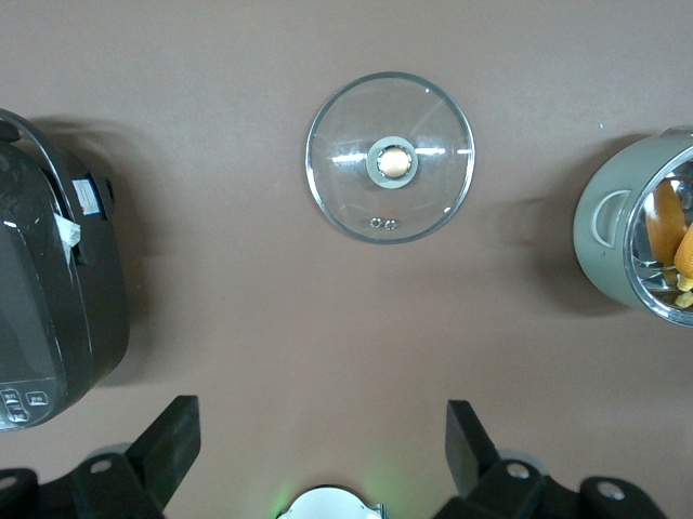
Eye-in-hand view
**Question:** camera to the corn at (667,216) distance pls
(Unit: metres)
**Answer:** ~0.527 metres

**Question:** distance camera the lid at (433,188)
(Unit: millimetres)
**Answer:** ~615 millimetres

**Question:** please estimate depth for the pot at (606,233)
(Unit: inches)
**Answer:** ~20.5 inches

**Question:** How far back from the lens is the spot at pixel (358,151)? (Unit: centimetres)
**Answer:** ~60.2 centimetres

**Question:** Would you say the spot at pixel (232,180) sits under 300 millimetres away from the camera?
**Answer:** no

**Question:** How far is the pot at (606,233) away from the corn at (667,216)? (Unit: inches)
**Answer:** ~3.4 inches

